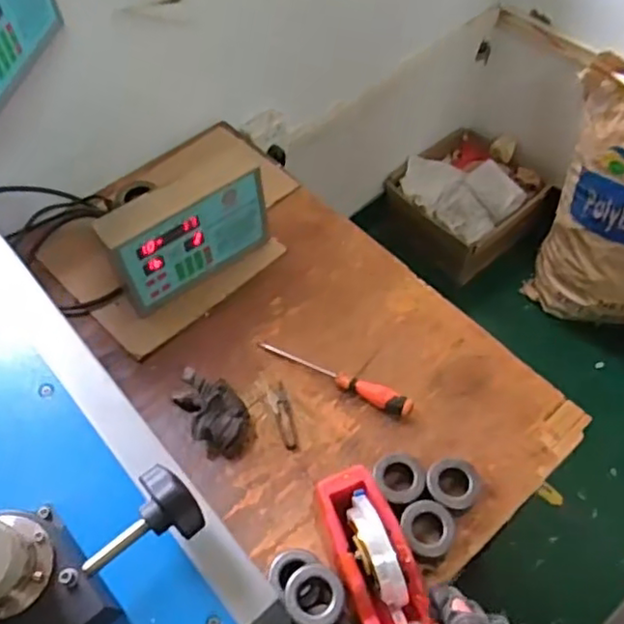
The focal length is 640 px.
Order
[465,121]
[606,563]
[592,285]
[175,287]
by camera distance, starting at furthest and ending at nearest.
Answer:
[465,121], [592,285], [606,563], [175,287]

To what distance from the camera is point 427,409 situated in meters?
0.82

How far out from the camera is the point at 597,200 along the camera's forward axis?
1335mm

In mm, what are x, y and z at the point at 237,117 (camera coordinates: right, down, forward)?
(-137, -356, 1168)

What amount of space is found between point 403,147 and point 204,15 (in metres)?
0.79

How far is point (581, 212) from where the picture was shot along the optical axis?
138.1 cm

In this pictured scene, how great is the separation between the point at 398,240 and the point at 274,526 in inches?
44.21

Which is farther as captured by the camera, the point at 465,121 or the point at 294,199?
the point at 465,121

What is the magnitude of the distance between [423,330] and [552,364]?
791 mm

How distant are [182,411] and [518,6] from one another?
4.027 ft

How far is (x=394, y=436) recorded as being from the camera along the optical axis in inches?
31.45

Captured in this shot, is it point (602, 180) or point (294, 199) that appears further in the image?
point (602, 180)

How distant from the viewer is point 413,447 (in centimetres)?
78.4

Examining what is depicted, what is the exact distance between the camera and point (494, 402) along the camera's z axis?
33.01 inches

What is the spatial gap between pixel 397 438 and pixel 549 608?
0.74m

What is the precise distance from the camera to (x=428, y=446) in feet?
2.56

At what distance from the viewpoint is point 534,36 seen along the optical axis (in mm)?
1497

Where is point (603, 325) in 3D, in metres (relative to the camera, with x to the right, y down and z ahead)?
(0.698, 0.031, 1.532)

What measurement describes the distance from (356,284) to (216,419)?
11.60 inches

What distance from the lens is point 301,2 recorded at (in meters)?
1.08

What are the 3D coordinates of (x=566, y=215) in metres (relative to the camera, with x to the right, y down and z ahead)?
(0.578, -0.218, 1.452)

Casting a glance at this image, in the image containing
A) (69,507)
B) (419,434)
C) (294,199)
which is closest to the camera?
(69,507)

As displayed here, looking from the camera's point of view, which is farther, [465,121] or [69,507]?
[465,121]
